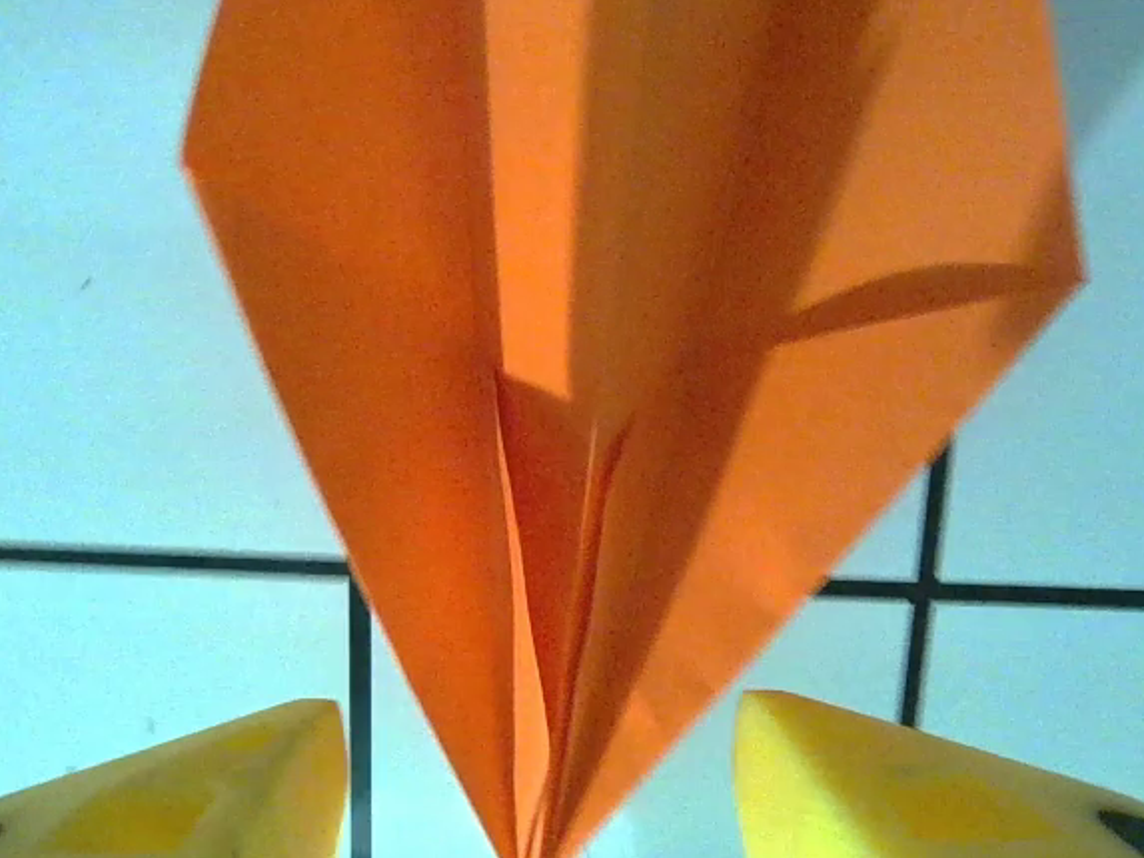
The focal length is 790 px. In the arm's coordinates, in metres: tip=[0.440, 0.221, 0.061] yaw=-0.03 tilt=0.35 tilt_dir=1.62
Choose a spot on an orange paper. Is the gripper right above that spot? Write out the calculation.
Orange paper: pixel (631, 260)
Going straight down, the gripper lands at: (540, 628)
Gap right in the picture ~ 0.014 m
Gap up in the picture ~ 0.059 m
Picture right, in the arm's axes = (cos(yaw), sin(yaw)) = (cos(-0.03), sin(-0.03)) = (1.000, -0.030)
Picture up, in the arm's axes = (-sin(yaw), cos(yaw)) = (0.030, 1.000)
Move = gap right * picture right + gap up * picture up = 0.014 * (1.000, -0.030) + 0.059 * (0.030, 1.000) = (0.016, 0.059) m
New position = tip + move = (0.440, 0.221) + (0.016, 0.059) = (0.456, 0.280) m
Distance to move = sqrt(0.016**2 + 0.059**2) = 0.061 m
Lined up (within 0.02 m)? 0.061 >= 0.02, so no
